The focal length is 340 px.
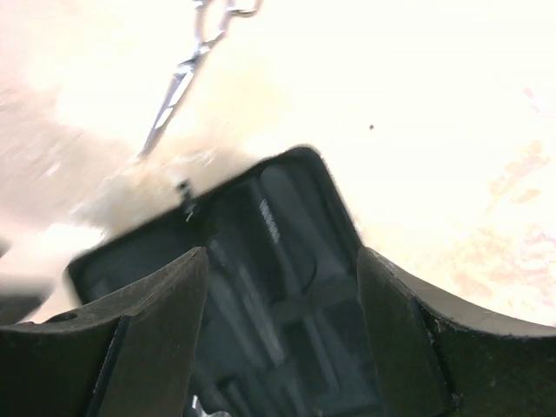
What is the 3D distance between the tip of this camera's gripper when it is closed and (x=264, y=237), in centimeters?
11.1

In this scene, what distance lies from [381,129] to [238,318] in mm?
188

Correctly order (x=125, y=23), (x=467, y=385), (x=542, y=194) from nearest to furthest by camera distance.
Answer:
(x=467, y=385) → (x=125, y=23) → (x=542, y=194)

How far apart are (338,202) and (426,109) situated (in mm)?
102

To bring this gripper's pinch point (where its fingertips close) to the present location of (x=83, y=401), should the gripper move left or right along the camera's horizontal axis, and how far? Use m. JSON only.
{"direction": "left", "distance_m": 0.036}

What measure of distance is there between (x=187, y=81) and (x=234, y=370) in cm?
23.1

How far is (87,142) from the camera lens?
0.847ft

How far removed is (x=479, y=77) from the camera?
0.269m

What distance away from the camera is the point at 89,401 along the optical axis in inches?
2.52

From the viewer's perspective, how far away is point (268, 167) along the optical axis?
0.855ft

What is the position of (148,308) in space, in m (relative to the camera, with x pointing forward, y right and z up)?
(0.085, -0.034, -0.024)

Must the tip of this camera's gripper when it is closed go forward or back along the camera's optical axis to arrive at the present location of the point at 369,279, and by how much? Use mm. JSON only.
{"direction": "back", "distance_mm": 24}

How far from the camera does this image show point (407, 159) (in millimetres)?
273

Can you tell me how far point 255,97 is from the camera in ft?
0.858

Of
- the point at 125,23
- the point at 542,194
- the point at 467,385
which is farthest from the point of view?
the point at 542,194

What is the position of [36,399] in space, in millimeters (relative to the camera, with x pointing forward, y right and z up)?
(52, -38, -28)

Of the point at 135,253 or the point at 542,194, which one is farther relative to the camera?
the point at 542,194

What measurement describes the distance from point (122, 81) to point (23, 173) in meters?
0.104

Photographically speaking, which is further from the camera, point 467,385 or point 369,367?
point 369,367

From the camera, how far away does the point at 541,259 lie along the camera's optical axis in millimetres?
290

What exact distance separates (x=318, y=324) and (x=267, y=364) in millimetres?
57

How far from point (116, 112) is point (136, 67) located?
37 mm

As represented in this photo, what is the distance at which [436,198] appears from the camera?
278 mm

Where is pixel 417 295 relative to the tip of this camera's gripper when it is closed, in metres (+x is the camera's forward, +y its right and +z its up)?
(-0.059, 0.037, -0.004)

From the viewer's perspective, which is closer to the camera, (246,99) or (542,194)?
(246,99)

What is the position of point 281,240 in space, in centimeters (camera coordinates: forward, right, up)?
(25.7, -0.3, -2.0)

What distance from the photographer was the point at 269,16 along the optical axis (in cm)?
25.5
